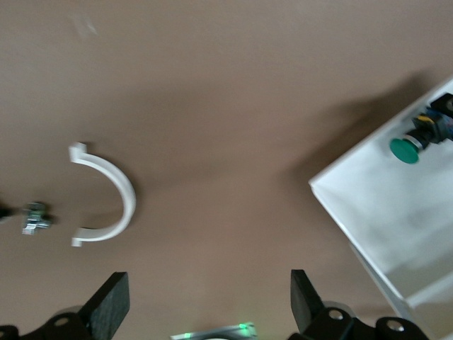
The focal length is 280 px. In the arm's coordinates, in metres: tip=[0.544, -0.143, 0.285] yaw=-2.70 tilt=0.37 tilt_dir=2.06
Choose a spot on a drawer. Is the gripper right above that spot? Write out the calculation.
Drawer: pixel (375, 205)
Where the gripper would land: (217, 130)
Gap right in the image ≈ 0.268 m
Gap up in the image ≈ -0.135 m
Image right, in the arm's axes = (cos(yaw), sin(yaw)) = (cos(-2.70), sin(-2.70)) = (-0.904, -0.427)
Image up, in the arm's axes = (-sin(yaw), cos(yaw)) = (0.427, -0.904)
Move = gap right · image right + gap up · image up = 0.268 · (-0.904, -0.427) + (-0.135) · (0.427, -0.904) = (-0.300, 0.008) m
Target = tip + move = (0.544, -0.143) + (-0.300, 0.008) = (0.244, -0.135) m
Length of the move = √((-0.300)² + 0.008²) = 0.300 m
Lined up (within 0.02 m)? 0.300 ≥ 0.02, so no
